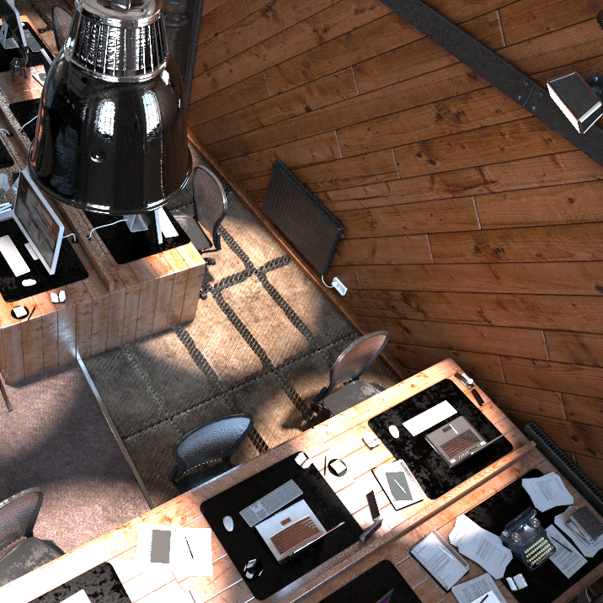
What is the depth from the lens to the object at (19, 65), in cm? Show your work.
Edges: (20, 47), (17, 82)
Actual span parallel to the image plane: about 35.2 cm
Span in pixels = sqrt((20 - 17)^2 + (82 - 47)^2) = 35 px
Focal length: about 750 px
Distance = focal length * actual span / span in pixels = 750 * 35.2 / 35 = 754.3 cm
